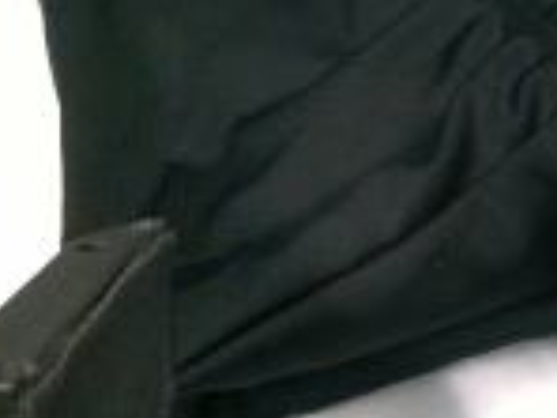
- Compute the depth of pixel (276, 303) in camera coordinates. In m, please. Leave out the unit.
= 0.139
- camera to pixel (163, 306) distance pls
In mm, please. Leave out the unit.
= 93
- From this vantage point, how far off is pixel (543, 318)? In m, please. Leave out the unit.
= 0.142
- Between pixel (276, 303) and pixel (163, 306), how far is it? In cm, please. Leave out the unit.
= 4.9
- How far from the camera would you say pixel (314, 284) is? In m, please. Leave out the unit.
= 0.139
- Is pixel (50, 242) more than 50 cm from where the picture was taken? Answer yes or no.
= no
